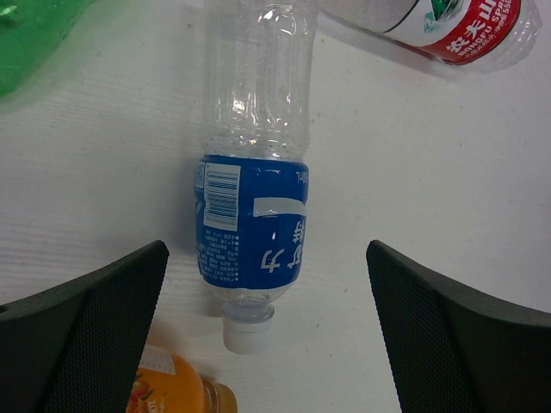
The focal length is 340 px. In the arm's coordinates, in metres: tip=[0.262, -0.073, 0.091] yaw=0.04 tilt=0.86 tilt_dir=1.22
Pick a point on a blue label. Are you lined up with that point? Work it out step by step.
Blue label: pixel (251, 200)
Going straight down, the gripper lands at: (243, 253)
Gap right in the image: about 0.003 m
Gap up in the image: about 0.028 m
Image right, in the arm's axes = (cos(yaw), sin(yaw)) = (cos(0.04), sin(0.04)) = (0.999, 0.040)
Image up, in the arm's axes = (-sin(yaw), cos(yaw)) = (-0.040, 0.999)
Move = gap right * image right + gap up * image up = 0.003 * (0.999, 0.040) + 0.028 * (-0.040, 0.999) = (0.002, 0.028) m
Target = tip + move = (0.262, -0.073) + (0.002, 0.028) = (0.264, -0.045) m
Length of the move = sqrt(0.002^2 + 0.028^2) = 0.028 m
Lined up (within 0.02 m)? 0.028 >= 0.02, so no
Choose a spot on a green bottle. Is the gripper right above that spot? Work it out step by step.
Green bottle: pixel (35, 26)
Going straight down, the gripper lands at: (243, 253)
Gap right in the image: about -0.089 m
Gap up in the image: about 0.104 m
Image right, in the arm's axes = (cos(yaw), sin(yaw)) = (cos(0.04), sin(0.04)) = (0.999, 0.040)
Image up, in the arm's axes = (-sin(yaw), cos(yaw)) = (-0.040, 0.999)
Move = gap right * image right + gap up * image up = -0.089 * (0.999, 0.040) + 0.104 * (-0.040, 0.999) = (-0.093, 0.100) m
Target = tip + move = (0.262, -0.073) + (-0.093, 0.100) = (0.169, 0.027) m
Length of the move = sqrt((-0.093)^2 + 0.100^2) = 0.137 m
Lined up (within 0.02 m)? 0.137 >= 0.02, so no
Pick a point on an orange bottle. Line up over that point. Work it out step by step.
Orange bottle: pixel (167, 386)
Going straight down, the gripper lands at: (243, 253)
Gap right in the image: about -0.038 m
Gap up in the image: about -0.068 m
Image right, in the arm's axes = (cos(yaw), sin(yaw)) = (cos(0.04), sin(0.04)) = (0.999, 0.040)
Image up, in the arm's axes = (-sin(yaw), cos(yaw)) = (-0.040, 0.999)
Move = gap right * image right + gap up * image up = -0.038 * (0.999, 0.040) + (-0.068) * (-0.040, 0.999) = (-0.035, -0.069) m
Target = tip + move = (0.262, -0.073) + (-0.035, -0.069) = (0.227, -0.142) m
Length of the move = sqrt((-0.035)^2 + (-0.069)^2) = 0.077 m
Lined up to begin with (within 0.02 m)? 0.077 >= 0.02, so no
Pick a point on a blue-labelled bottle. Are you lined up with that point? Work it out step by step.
Blue-labelled bottle: pixel (251, 180)
Going straight down, the gripper lands at: (243, 253)
Gap right in the image: about 0.004 m
Gap up in the image: about 0.038 m
Image right, in the arm's axes = (cos(yaw), sin(yaw)) = (cos(0.04), sin(0.04)) = (0.999, 0.040)
Image up, in the arm's axes = (-sin(yaw), cos(yaw)) = (-0.040, 0.999)
Move = gap right * image right + gap up * image up = 0.004 * (0.999, 0.040) + 0.038 * (-0.040, 0.999) = (0.002, 0.038) m
Target = tip + move = (0.262, -0.073) + (0.002, 0.038) = (0.264, -0.035) m
Length of the move = sqrt(0.002^2 + 0.038^2) = 0.038 m
Lined up (within 0.02 m)? 0.038 >= 0.02, so no
